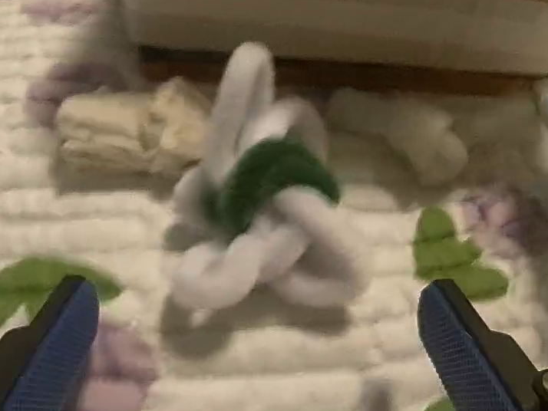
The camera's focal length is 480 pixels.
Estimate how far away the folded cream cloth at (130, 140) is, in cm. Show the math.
Real span ≈ 2.9 cm
Opposite edges: (127, 172), (135, 92)
Span in the image = √((135 - 127)² + (172 - 92)²) = 80 px
Depth = focal length × real span / span in the image = 480 × 2.9 / 80 = 17.4 cm
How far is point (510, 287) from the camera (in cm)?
14.5
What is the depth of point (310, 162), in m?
0.14
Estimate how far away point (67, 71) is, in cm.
20.1
